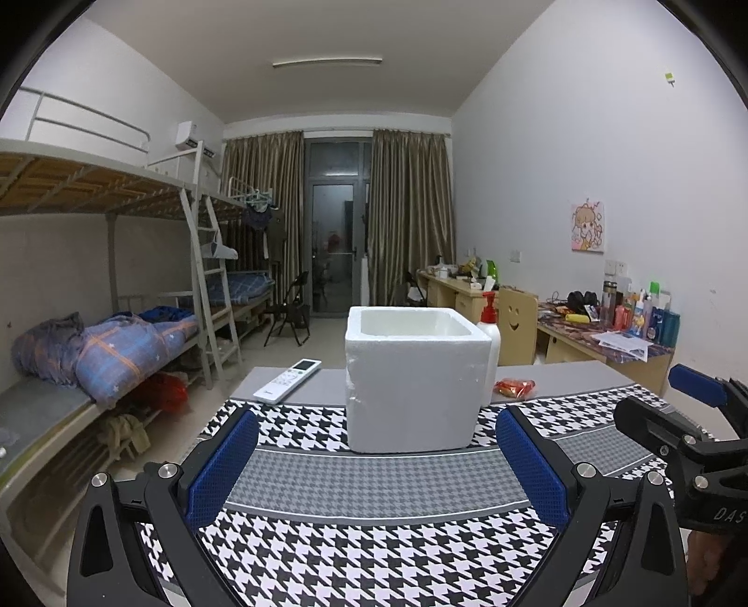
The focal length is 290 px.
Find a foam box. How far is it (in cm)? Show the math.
Pixel: (416, 365)
Endpoints: (346, 380), (485, 380)
Size in the image = 485 - 346 = 139 px
Actual size ≈ 16.7 cm
Distance = focal length × actual size / size in the image = 290 × 16.7 / 139 = 34.8 cm
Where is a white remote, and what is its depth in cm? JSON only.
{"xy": [294, 376], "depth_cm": 53.1}
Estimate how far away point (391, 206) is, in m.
3.654
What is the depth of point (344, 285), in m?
4.071
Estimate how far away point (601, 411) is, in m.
0.406
